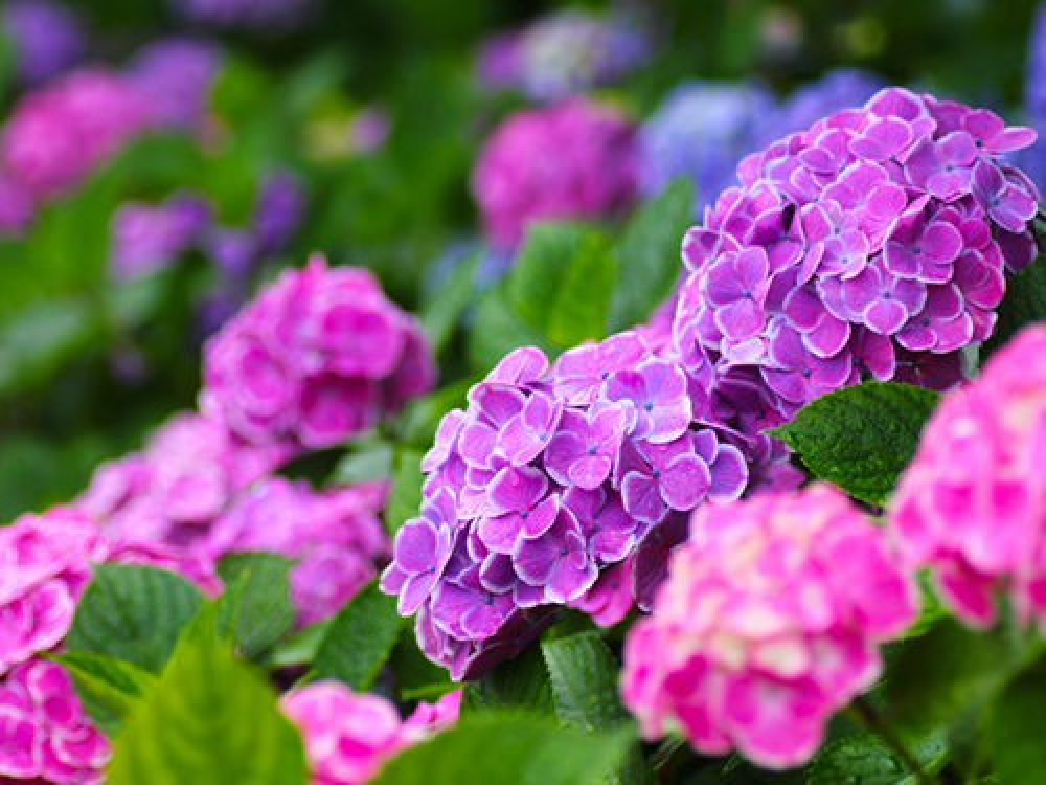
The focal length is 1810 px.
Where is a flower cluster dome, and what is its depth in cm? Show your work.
Location: (553, 497)
Opposite edges: (419, 618), (683, 375)
Size in the image = √((683 − 419)² + (618 − 375)²) = 359 px
True size ≈ 15.3 cm
Distance from the camera = focal length × true size / size in the image = 1810 × 15.3 / 359 = 77.1 cm
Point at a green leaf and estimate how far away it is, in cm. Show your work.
Location: (860, 436)
Opposite edges: (800, 455), (931, 411)
Size in the image = √((931 − 800)² + (455 − 411)²) = 138 px
True size ≈ 5.7 cm
Distance from the camera = focal length × true size / size in the image = 1810 × 5.7 / 138 = 74.8 cm
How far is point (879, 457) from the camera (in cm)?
73.7
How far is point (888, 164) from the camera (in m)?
0.800
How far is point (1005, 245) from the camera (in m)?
0.803
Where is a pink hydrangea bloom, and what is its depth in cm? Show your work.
Location: (766, 626)
Opposite edges: (647, 737), (873, 526)
Size in the image = √((873 − 647)² + (737 − 526)²) = 309 px
True size ≈ 10.1 cm
Distance from the camera = focal length × true size / size in the image = 1810 × 10.1 / 309 = 59.2 cm
